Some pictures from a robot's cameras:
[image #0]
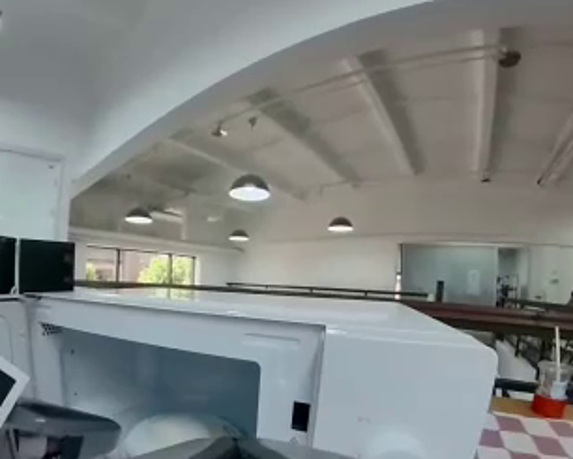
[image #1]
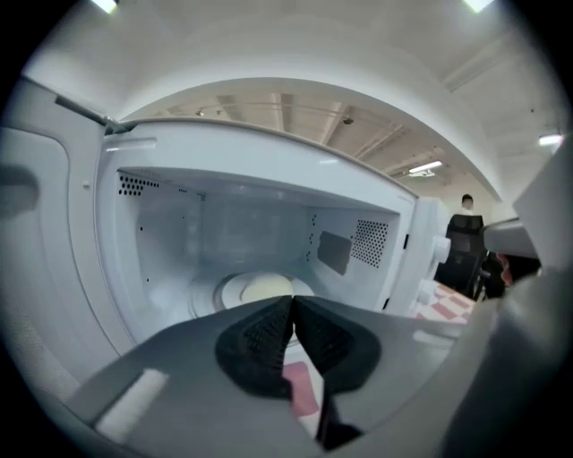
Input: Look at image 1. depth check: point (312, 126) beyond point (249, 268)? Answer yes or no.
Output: yes
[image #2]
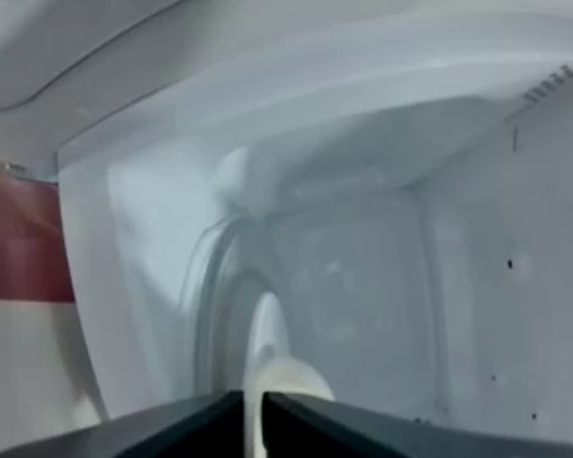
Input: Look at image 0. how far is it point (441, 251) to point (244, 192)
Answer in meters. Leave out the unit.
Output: 3.89
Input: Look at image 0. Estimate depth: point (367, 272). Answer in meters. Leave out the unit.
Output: 5.38
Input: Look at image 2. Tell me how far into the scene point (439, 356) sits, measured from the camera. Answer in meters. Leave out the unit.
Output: 0.30
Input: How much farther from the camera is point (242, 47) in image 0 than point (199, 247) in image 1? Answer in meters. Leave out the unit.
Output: 1.31
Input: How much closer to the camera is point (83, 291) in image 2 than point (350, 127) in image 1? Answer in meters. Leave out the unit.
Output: 2.60
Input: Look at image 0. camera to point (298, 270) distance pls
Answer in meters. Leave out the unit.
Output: 5.74
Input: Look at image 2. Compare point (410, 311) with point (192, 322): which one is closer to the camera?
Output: point (192, 322)
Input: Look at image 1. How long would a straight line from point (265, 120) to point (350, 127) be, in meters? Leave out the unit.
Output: 2.38
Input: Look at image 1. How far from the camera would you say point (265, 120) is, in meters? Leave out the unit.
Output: 3.30
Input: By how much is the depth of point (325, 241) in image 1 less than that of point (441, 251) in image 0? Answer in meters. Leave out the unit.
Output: 4.86
